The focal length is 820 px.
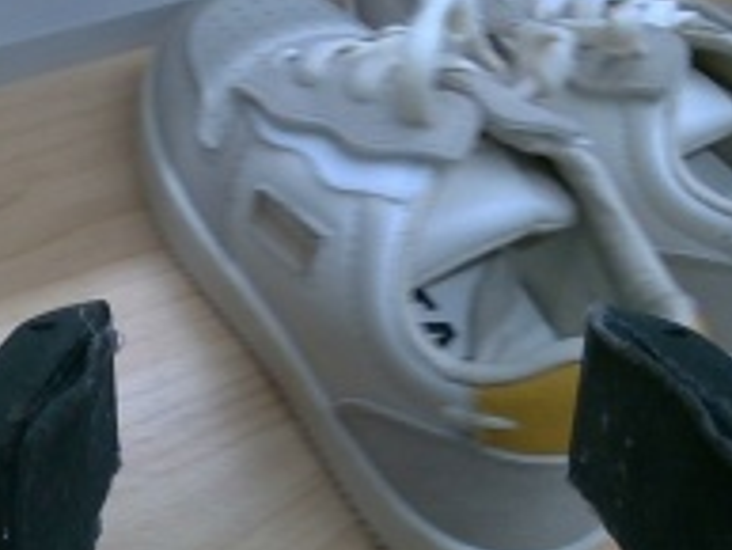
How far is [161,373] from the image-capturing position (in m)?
0.180

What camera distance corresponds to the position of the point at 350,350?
14.9 cm

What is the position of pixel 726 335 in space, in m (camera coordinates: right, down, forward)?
(0.081, 0.014, 0.196)

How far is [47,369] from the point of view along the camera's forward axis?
79 millimetres

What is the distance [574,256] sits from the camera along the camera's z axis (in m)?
0.174

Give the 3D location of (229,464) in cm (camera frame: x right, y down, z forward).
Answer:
(-2.9, 4.1, 17.2)

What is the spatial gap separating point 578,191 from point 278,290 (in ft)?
0.202

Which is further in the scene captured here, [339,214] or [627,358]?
[339,214]

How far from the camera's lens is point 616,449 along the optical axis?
0.093 metres

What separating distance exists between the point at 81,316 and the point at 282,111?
0.083 metres

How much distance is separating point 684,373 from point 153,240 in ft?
0.472

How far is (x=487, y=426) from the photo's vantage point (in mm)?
135

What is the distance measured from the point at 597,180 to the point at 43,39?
0.151 m

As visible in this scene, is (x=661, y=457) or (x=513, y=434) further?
(x=513, y=434)

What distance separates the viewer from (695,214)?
0.184m

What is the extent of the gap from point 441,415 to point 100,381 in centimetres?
6.7

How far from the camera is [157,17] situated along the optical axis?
0.784ft

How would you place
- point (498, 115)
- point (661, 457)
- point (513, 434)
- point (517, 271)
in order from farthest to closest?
point (517, 271), point (498, 115), point (513, 434), point (661, 457)

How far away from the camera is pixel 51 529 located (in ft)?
0.239

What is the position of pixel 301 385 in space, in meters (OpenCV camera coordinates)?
(-0.014, 0.023, 0.168)

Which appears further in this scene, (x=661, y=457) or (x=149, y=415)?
(x=149, y=415)

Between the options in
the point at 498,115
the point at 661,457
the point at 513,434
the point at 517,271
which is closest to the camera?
the point at 661,457

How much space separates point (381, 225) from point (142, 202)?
8.5 centimetres
